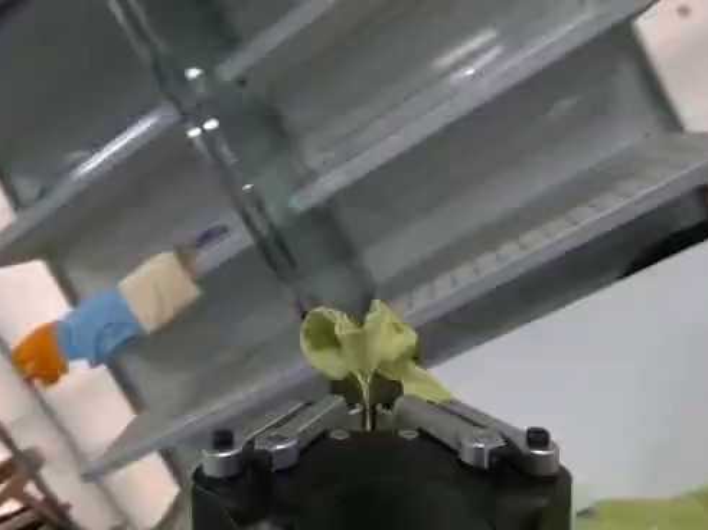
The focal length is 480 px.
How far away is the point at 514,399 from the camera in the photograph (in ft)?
1.666

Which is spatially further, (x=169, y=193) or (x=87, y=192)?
(x=169, y=193)

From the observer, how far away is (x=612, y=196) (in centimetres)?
108.1

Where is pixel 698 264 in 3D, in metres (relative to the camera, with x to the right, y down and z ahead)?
(0.392, -0.001, 0.554)

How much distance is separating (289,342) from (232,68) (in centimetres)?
75.2

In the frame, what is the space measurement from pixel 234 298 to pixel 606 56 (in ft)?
4.129

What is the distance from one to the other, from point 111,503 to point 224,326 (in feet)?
3.948

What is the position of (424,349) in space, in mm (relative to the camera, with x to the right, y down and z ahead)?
(214, 259, 1467)

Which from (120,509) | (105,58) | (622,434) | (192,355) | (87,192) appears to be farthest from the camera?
(120,509)

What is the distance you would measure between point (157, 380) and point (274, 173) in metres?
0.921

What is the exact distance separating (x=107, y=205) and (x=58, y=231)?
160mm

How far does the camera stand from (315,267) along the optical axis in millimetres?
1108

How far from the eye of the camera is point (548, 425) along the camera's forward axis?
0.445 metres

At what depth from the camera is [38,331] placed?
48.35 inches

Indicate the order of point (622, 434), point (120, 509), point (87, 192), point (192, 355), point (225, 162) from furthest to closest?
point (120, 509) → point (192, 355) → point (87, 192) → point (225, 162) → point (622, 434)

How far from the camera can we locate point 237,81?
3.712 feet

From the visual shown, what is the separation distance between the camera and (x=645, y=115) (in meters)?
1.284

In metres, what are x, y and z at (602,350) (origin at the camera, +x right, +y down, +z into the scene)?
(0.257, 0.089, 0.502)

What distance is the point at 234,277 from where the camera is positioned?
1.509m

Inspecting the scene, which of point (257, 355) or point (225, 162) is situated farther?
point (257, 355)

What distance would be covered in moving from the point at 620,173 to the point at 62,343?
148.3 centimetres

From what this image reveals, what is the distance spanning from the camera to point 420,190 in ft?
4.563

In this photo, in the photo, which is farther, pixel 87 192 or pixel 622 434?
pixel 87 192
